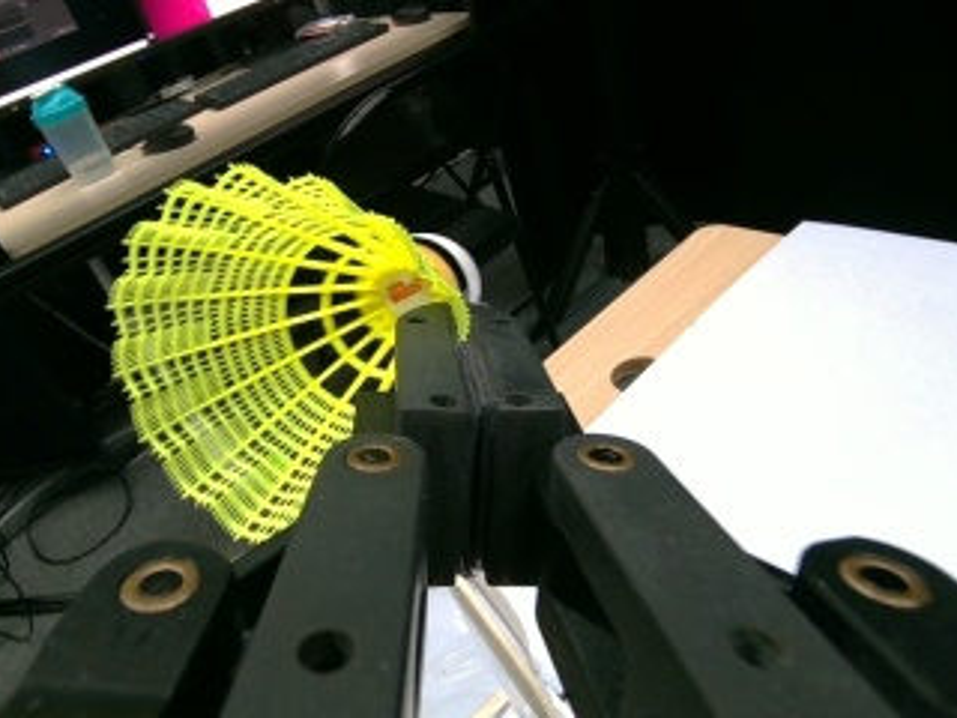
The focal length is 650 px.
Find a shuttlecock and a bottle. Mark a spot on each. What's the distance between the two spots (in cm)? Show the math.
Shuttlecock: at (270, 339), depth ≈ 16.2 cm
Bottle: at (70, 133), depth ≈ 110.2 cm
Offset across the image ≈ 66.6 cm
Depth offset = 110.2 - 16.2 = 94.0 cm
Distance = sqrt(offset across the image^2 + depth offset^2) = sqrt(66.6^2 + 94.0^2) = 115.2 cm
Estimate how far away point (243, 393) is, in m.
0.16
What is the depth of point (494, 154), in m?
1.43
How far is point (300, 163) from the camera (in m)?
1.10
